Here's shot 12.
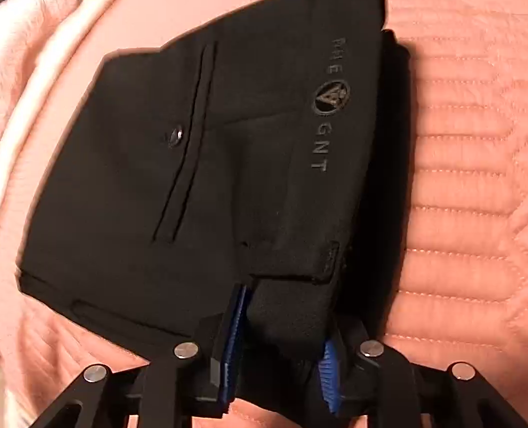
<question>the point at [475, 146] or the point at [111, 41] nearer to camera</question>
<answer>the point at [475, 146]</answer>
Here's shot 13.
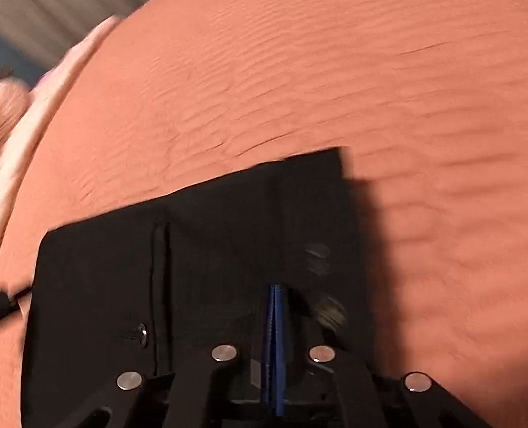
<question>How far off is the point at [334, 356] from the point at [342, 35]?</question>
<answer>10.2 inches</answer>
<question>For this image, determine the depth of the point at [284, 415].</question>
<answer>2.7 inches</answer>
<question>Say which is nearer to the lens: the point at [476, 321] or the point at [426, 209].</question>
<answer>the point at [476, 321]</answer>
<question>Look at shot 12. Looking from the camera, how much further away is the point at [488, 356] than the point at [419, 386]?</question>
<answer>1.5 inches</answer>
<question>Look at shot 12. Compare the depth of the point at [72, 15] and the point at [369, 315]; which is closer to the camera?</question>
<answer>the point at [369, 315]</answer>
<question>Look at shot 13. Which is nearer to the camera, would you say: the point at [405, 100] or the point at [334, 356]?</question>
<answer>the point at [334, 356]</answer>
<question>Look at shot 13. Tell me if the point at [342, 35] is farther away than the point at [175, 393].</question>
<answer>yep</answer>
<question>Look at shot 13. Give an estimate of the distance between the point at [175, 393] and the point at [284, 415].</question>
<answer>1.1 inches</answer>
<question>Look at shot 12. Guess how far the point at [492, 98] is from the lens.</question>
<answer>5.6 inches</answer>
